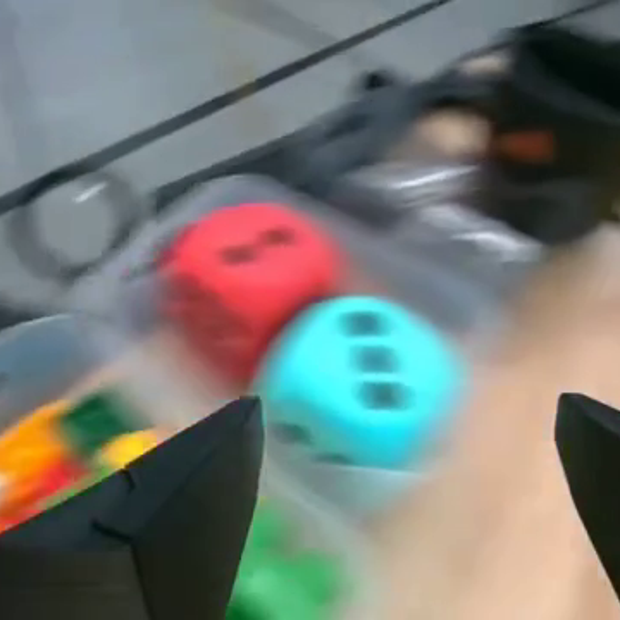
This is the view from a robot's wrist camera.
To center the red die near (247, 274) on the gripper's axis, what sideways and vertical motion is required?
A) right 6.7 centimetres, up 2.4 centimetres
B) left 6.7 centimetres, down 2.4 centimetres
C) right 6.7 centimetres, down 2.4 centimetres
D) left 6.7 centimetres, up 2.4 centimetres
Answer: B
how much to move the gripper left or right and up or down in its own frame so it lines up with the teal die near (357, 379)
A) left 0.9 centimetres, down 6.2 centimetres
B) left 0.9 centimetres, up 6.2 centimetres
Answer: A
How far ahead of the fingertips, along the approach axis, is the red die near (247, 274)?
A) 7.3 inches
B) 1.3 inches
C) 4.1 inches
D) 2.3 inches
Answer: A
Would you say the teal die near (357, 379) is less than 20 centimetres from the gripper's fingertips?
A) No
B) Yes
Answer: B
